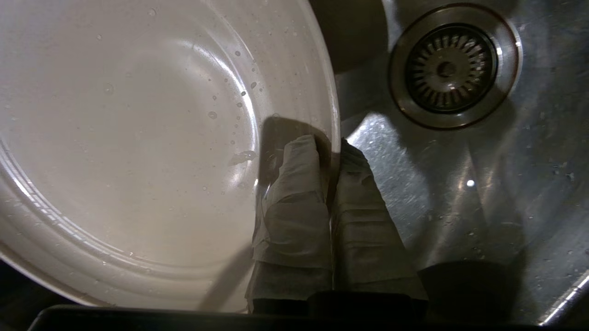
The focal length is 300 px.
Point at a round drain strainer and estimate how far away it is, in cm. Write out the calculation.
Location: (457, 54)
Edge pixels: (410, 27), (497, 106)
Size in the image = sqrt((497 - 410)^2 + (106 - 27)^2) = 118 px
Actual size ≈ 11.1 cm
Depth = focal length * actual size / size in the image = 300 * 11.1 / 118 = 28.2 cm
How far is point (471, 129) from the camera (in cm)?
28.6
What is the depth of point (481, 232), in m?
0.320
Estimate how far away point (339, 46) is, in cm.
27.9
